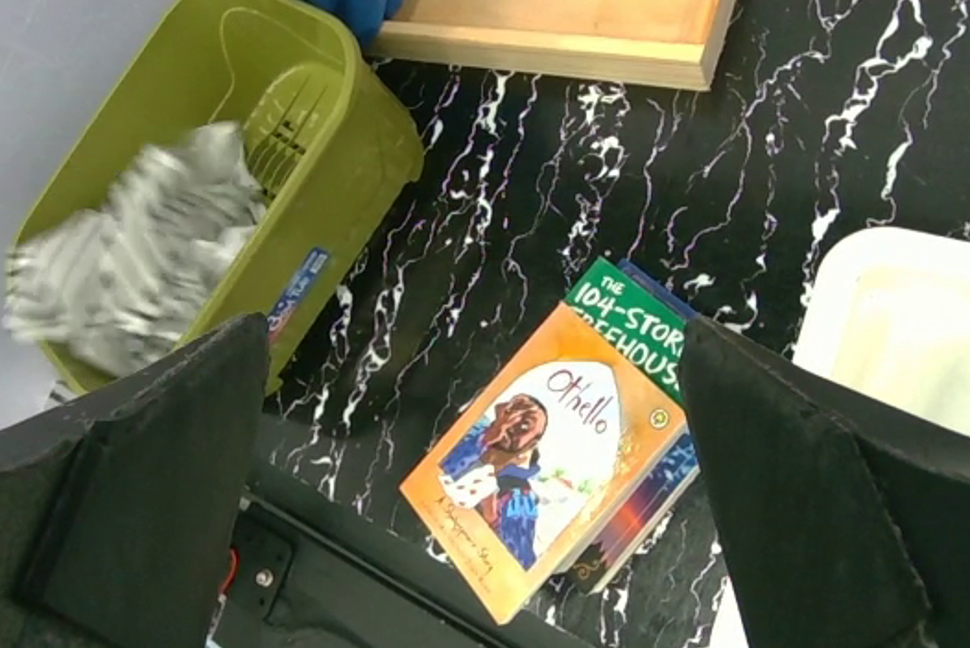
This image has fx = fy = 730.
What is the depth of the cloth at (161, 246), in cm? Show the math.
Actual size ~ 25.0 cm
Edges: (41, 341), (250, 177)
Size in the image = sqrt((250 - 41)**2 + (341 - 177)**2) = 266 px
Distance from the camera = focal length * actual size / size in the image = 730 * 25.0 / 266 = 68.6 cm
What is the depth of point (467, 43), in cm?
69.7
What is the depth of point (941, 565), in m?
0.06
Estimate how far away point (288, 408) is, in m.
0.71
